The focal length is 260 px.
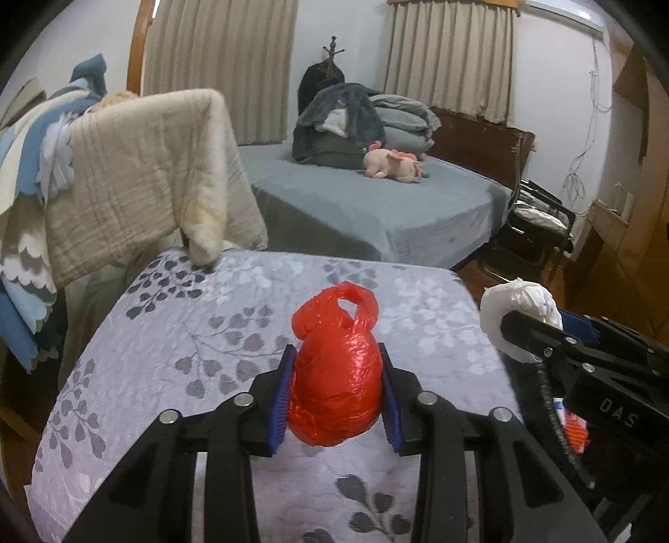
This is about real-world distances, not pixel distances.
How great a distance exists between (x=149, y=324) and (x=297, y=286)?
8.83 inches

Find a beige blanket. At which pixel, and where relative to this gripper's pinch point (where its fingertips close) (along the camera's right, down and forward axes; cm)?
[137,175], offset (-32.4, -21.4, 16.9)

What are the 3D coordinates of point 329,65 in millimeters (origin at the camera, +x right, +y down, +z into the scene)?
(-51, -2376, 2023)

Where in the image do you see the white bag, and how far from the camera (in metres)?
(511,305), 0.124 metres

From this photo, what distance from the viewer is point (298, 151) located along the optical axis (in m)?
1.330

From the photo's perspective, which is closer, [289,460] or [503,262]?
[289,460]

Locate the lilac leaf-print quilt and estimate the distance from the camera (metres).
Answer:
(200, 334), 0.282 metres

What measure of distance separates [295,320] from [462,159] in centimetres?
257.5

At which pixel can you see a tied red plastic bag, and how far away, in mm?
(335, 375), 90 mm

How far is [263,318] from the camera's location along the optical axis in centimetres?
31.9

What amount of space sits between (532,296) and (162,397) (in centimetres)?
32.8

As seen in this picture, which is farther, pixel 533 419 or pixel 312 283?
pixel 312 283

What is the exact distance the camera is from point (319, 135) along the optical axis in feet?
4.088

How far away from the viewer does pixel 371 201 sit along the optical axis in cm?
81.6

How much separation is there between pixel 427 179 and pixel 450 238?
511 millimetres

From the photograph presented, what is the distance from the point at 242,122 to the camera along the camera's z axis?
6.498ft

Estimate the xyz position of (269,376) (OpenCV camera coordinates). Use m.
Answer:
(-0.025, 0.036, 0.093)

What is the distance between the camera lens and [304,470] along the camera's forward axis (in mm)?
178

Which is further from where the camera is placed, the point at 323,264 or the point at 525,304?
the point at 323,264

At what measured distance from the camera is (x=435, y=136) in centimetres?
211.6

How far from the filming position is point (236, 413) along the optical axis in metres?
0.069

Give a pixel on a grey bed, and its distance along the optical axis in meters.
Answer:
(355, 201), 0.798 meters
